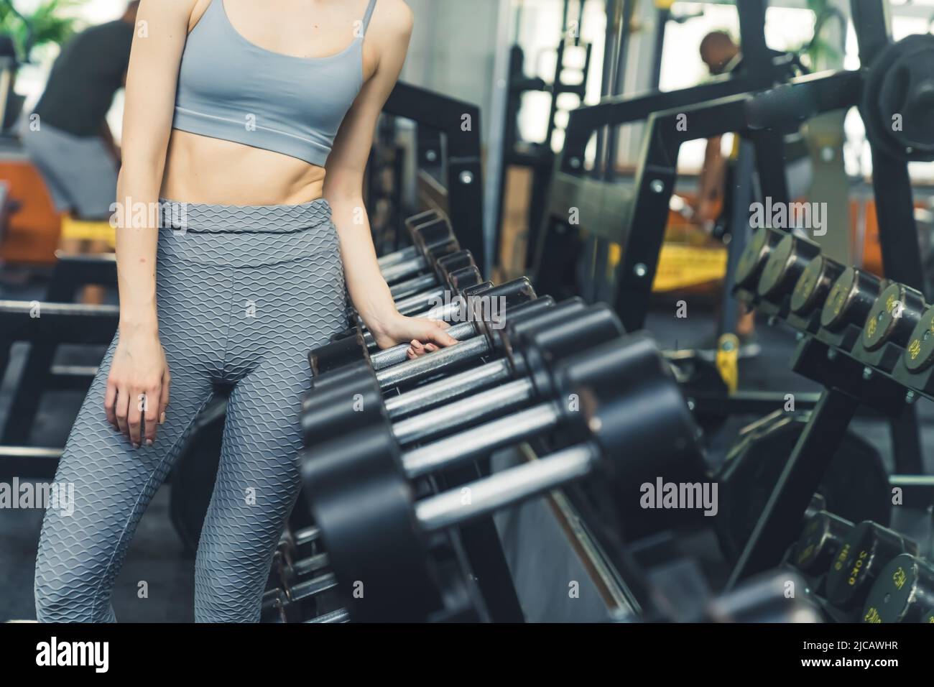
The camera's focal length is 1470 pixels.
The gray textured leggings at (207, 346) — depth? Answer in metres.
2.2 metres
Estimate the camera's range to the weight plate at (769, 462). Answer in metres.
3.7 metres
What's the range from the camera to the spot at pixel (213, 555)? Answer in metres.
2.3 metres
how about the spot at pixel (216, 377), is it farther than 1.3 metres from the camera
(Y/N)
Y
